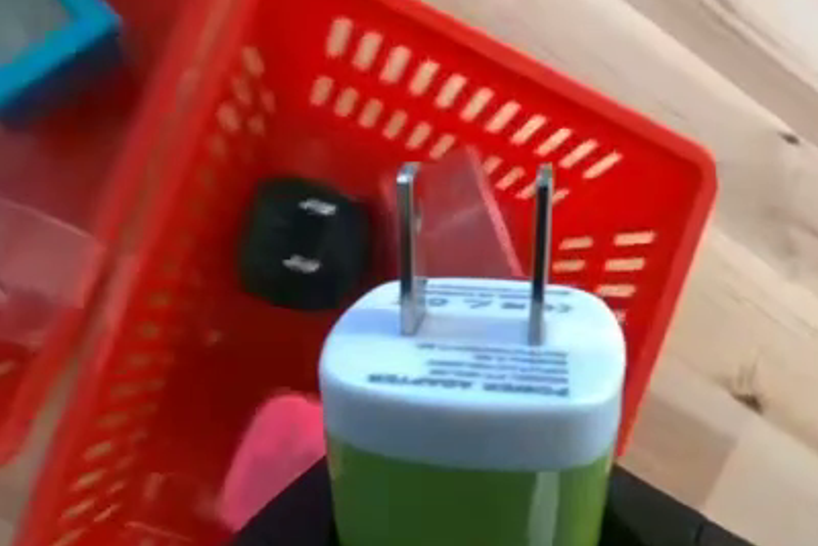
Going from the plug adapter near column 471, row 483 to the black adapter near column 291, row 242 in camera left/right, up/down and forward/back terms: 0.033 m to the left, 0.038 m up and 0.091 m forward.
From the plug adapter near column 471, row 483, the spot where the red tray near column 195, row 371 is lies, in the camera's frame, 0.063 m to the left, 0.007 m up and 0.116 m forward.
